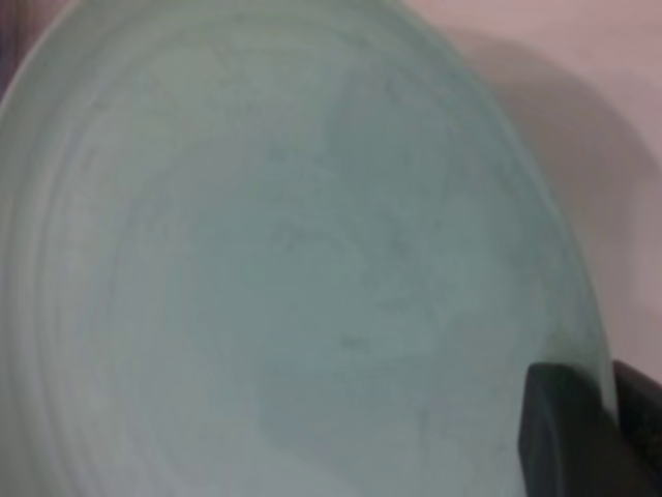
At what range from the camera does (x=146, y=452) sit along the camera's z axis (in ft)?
0.663

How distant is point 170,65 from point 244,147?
0.033 m

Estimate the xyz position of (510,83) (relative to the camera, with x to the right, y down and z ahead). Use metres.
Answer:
(0.058, -0.053, 0.197)

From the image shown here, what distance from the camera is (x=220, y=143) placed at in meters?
0.177

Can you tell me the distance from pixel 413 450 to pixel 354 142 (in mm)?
77

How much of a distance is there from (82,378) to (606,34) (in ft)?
0.644

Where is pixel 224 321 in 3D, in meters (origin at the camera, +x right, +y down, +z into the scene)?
(-0.029, 0.020, 0.183)

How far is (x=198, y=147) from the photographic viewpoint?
18.1 centimetres

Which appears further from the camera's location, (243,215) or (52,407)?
(52,407)

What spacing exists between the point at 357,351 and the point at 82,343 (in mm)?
103

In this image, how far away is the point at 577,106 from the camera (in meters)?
0.186

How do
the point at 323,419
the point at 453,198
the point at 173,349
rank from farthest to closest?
1. the point at 173,349
2. the point at 323,419
3. the point at 453,198

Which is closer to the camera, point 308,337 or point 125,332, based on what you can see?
point 308,337

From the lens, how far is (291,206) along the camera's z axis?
168mm

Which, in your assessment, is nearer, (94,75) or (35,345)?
(94,75)

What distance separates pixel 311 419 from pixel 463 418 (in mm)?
43

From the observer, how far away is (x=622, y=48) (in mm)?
180

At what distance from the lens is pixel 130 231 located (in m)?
0.199

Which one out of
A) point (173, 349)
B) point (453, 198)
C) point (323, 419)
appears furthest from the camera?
point (173, 349)

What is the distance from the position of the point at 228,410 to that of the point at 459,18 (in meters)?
0.144

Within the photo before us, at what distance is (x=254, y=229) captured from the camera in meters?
0.175

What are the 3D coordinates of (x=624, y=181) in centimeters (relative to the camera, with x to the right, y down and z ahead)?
(8.4, -2.0, 17.9)

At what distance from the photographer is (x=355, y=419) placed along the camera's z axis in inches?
6.43
